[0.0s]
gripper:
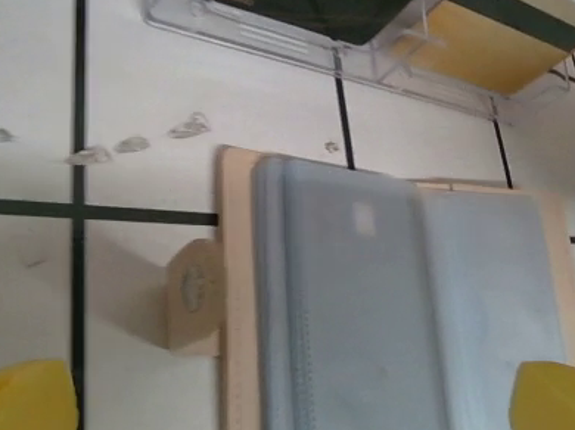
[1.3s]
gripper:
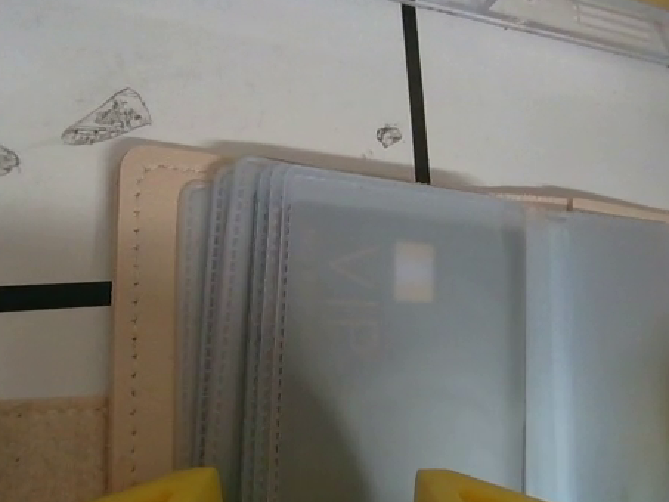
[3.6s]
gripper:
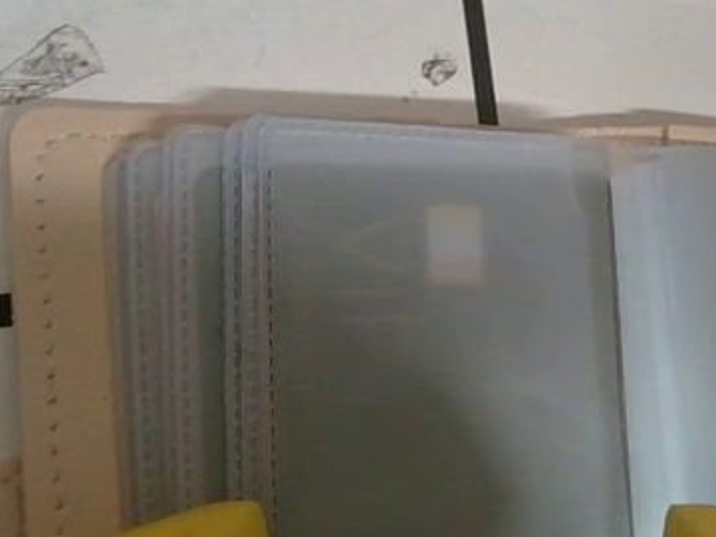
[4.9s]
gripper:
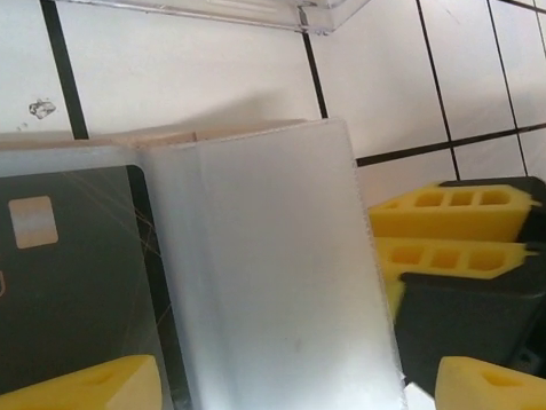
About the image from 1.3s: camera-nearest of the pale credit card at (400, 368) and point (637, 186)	the pale credit card at (400, 368)
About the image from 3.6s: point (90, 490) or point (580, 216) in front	point (90, 490)
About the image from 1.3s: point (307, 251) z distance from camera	0.10 metres
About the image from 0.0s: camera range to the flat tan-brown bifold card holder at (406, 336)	0.20 metres
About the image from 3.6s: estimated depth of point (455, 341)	0.11 metres
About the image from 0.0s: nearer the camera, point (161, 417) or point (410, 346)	point (161, 417)
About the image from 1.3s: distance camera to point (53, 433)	0.09 metres
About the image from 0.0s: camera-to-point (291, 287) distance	0.18 metres
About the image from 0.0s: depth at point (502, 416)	0.22 metres
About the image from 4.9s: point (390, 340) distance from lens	0.14 metres
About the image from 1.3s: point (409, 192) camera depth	0.12 metres
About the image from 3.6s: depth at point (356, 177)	0.11 metres
